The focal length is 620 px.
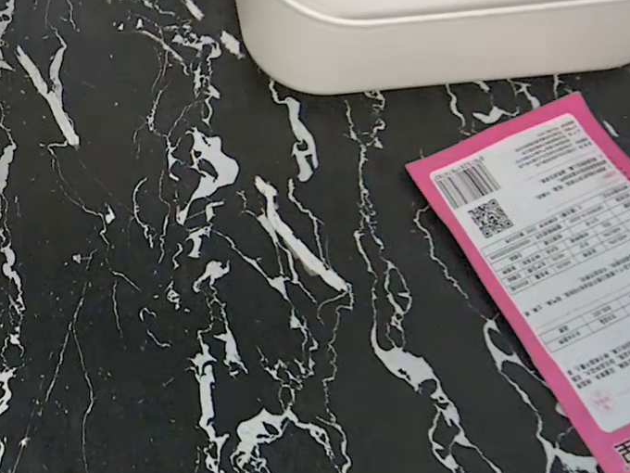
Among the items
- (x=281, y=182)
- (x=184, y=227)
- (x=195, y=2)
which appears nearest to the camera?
(x=184, y=227)

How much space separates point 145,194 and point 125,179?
15 millimetres

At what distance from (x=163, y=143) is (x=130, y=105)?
32mm

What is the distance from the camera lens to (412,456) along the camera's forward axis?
0.340 meters

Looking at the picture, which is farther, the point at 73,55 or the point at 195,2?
the point at 195,2

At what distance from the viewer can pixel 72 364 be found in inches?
12.15

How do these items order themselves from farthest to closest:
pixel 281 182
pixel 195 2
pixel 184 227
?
1. pixel 195 2
2. pixel 281 182
3. pixel 184 227

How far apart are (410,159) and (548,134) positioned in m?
0.075

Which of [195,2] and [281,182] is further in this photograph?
[195,2]

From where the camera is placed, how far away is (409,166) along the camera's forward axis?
0.392 metres

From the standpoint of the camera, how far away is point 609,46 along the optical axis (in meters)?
0.412

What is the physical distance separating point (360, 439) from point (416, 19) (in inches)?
7.48

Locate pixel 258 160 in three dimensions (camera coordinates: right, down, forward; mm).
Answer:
(-34, -41, 376)

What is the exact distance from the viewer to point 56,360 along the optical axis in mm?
307

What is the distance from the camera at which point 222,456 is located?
31.5cm

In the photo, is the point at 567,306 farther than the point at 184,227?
Yes

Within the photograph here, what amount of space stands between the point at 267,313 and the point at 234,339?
0.073 feet

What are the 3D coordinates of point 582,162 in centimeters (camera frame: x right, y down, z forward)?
(13.3, -3.9, 41.6)

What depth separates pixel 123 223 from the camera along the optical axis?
0.342 m

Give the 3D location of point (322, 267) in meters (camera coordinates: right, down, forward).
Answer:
(0.000, 0.015, 0.362)

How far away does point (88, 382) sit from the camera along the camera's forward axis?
1.009 feet

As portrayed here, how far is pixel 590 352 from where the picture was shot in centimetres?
37.7

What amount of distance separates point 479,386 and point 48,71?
286 mm
